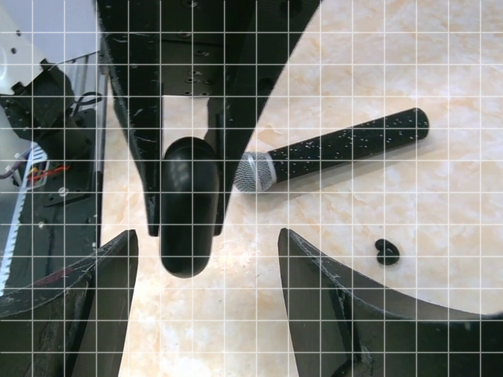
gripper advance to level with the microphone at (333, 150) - 8 inches
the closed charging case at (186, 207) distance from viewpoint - 5 inches
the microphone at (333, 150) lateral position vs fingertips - Right 5 inches
